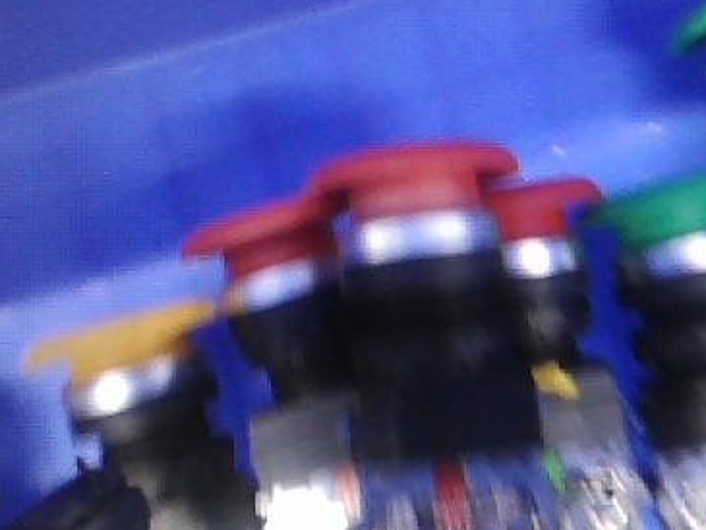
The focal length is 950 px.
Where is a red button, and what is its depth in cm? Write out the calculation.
Location: (529, 209)
Edges: (541, 180), (548, 234)
Size in pixels = sqrt((548 - 541)**2 + (234 - 180)**2) = 54 px
Actual size ~ 1.0 cm
Distance = focal length * actual size / size in pixels = 950 * 1.0 / 54 = 17.6 cm
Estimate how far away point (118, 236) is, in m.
0.21
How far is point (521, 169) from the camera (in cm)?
21.3
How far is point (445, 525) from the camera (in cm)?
15.6
